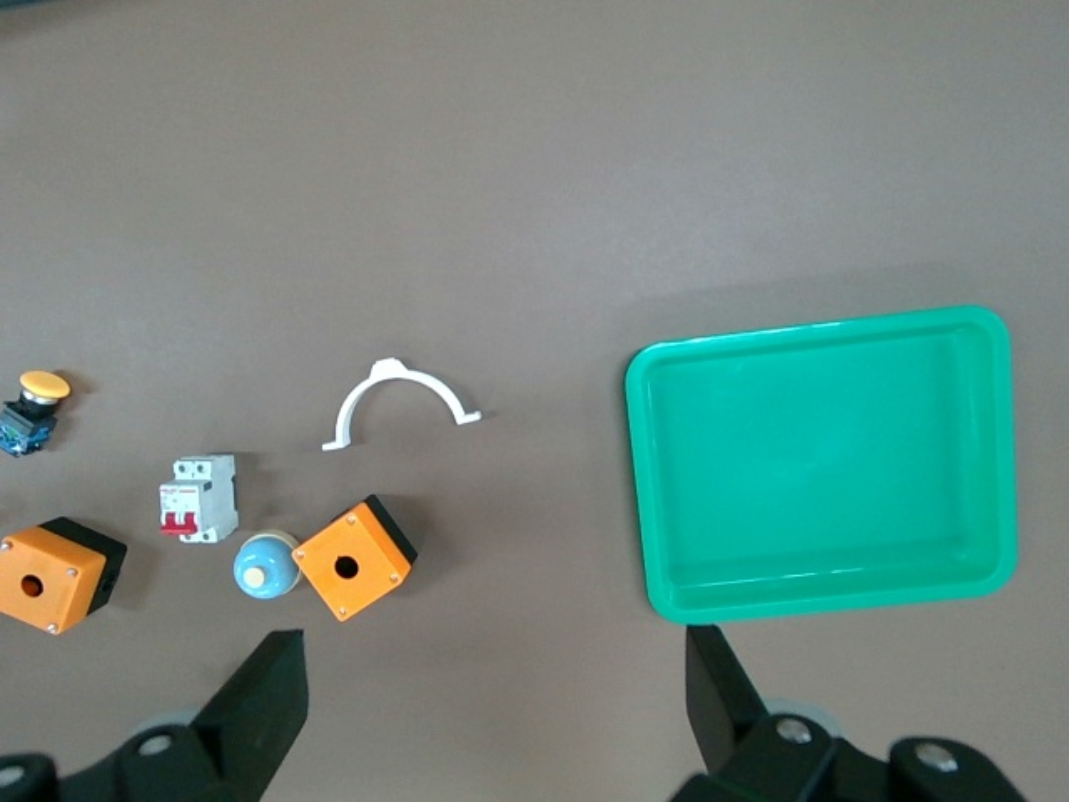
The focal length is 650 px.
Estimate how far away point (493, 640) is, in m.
0.640
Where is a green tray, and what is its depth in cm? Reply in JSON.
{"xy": [825, 463], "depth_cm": 60.2}
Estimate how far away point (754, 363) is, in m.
0.593
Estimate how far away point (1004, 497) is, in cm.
57.2
